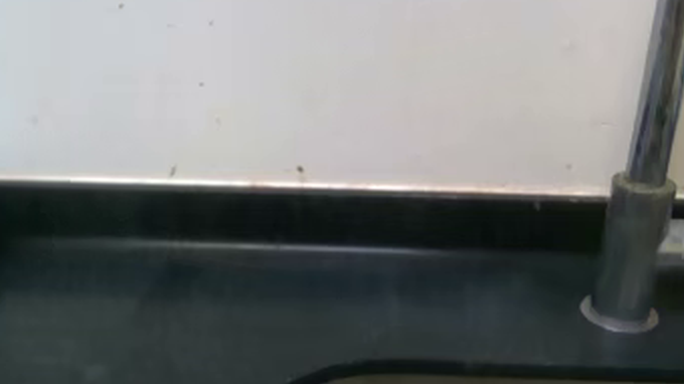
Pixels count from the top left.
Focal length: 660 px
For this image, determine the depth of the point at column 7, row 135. About 0.521 meters
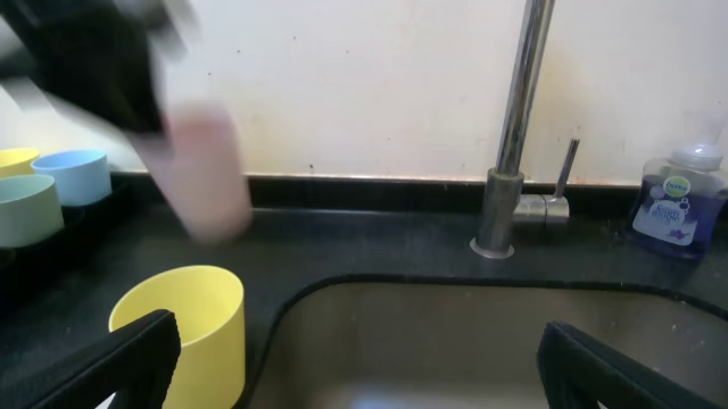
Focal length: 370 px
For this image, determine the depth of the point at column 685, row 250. About 0.408 meters
